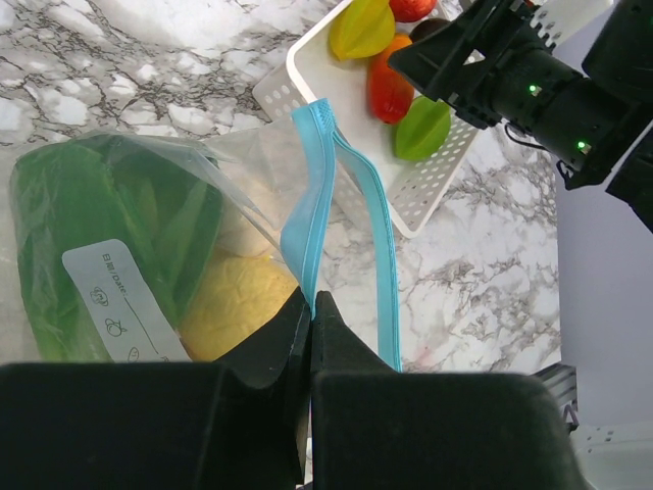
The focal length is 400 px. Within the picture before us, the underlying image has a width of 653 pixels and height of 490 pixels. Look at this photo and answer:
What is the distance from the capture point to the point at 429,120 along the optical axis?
470mm

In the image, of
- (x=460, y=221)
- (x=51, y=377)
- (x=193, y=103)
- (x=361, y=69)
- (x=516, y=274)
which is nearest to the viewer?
(x=51, y=377)

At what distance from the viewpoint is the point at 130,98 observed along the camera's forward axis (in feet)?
1.045

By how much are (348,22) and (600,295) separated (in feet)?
2.274

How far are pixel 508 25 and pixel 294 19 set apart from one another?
215 mm

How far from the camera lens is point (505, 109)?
332 mm

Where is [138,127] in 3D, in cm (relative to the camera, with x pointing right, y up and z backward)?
(-15.5, 10.0, -32.2)

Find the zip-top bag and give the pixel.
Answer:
(235,163)

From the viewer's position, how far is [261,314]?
21.6 centimetres

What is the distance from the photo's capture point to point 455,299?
581 mm

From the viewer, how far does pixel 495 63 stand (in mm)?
321

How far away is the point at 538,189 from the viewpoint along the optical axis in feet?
2.442

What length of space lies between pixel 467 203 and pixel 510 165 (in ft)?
0.491

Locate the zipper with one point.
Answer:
(314,174)

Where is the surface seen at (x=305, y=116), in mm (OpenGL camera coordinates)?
(-9, 53, -158)

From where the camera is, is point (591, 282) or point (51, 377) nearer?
point (51, 377)

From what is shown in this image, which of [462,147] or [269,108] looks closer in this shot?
[269,108]

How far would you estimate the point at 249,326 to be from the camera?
211mm

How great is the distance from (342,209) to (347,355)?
1.226 feet

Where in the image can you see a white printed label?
(128,296)
